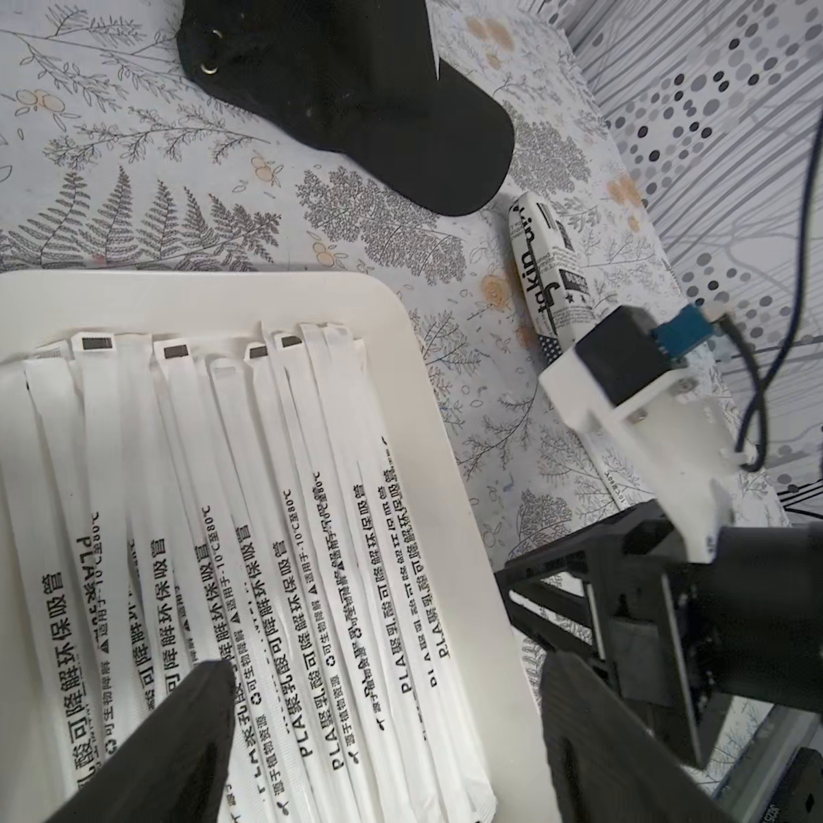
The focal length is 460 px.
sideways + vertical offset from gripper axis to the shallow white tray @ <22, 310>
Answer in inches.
5.1in to the left; 1.7in up.

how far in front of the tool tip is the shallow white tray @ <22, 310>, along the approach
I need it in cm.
About 10.5cm.

